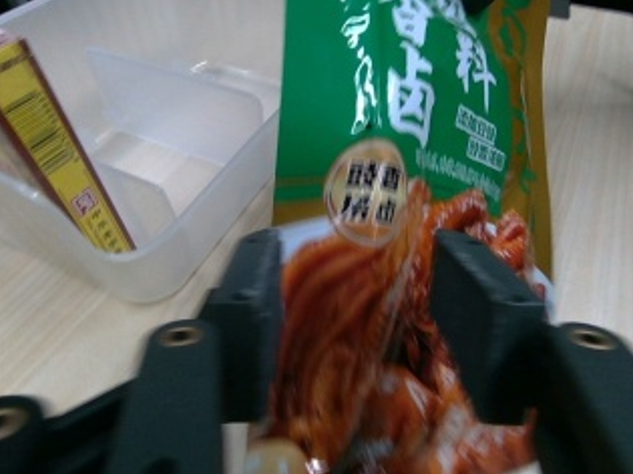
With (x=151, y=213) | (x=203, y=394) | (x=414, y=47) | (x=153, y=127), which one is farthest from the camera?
(x=153, y=127)

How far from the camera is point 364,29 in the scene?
12.2 cm

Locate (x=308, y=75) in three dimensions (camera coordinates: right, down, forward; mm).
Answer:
(-2, -43, 117)

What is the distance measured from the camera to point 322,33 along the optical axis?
117 millimetres

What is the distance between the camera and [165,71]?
9.91 inches

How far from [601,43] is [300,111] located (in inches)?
16.16

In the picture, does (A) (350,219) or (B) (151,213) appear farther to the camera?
(B) (151,213)

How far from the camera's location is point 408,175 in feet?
0.447

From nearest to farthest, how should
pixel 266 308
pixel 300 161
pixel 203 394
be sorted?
pixel 203 394 → pixel 266 308 → pixel 300 161

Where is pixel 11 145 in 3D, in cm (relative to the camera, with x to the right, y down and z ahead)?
(-11.1, -3.3, 15.9)

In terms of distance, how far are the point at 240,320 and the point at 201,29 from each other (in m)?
0.345

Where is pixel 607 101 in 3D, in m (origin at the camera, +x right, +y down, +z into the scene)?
(0.228, -0.106, 0.337)

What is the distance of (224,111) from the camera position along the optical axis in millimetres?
254

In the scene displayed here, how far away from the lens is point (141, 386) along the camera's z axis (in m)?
0.058

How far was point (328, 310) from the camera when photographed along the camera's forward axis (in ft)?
0.381

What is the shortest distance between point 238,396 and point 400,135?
0.303 feet

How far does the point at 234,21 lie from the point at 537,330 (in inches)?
13.52

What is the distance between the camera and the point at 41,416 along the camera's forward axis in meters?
0.057

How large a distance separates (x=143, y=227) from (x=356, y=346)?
0.475 feet

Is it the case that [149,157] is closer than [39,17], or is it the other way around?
[39,17]

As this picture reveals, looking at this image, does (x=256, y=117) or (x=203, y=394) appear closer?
(x=203, y=394)

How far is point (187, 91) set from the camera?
25.6 centimetres

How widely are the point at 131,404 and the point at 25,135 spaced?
0.147 metres
